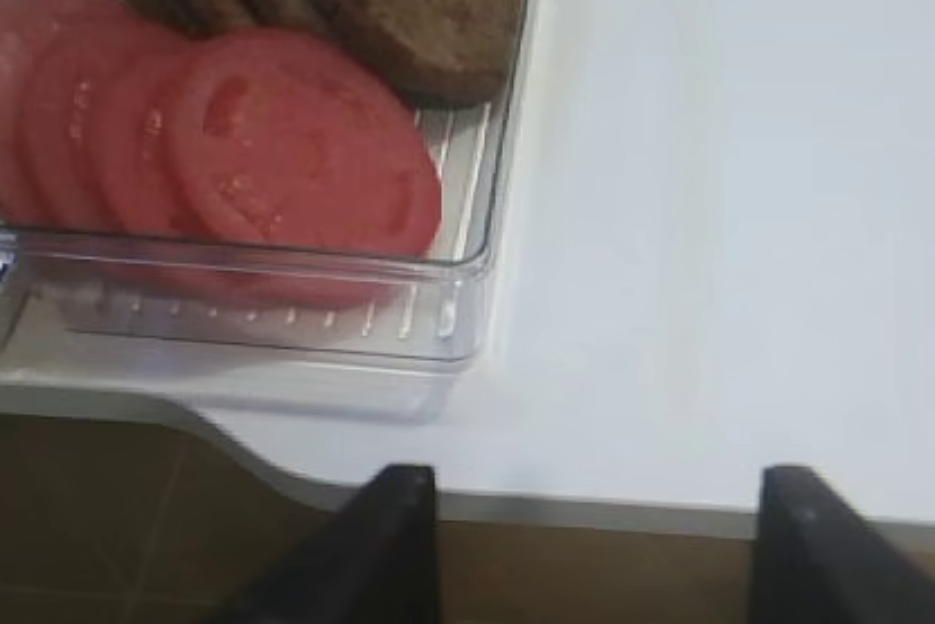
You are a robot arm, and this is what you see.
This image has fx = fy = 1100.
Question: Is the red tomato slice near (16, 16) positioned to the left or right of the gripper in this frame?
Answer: left

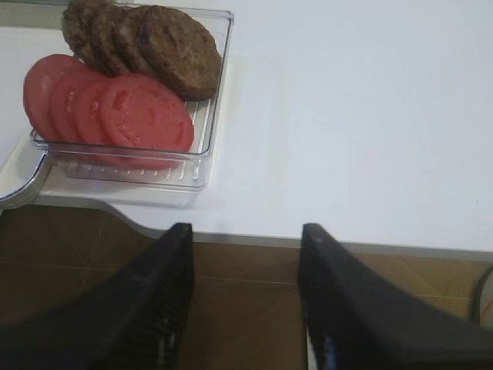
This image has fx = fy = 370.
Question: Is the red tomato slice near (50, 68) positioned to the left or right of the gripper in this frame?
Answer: left

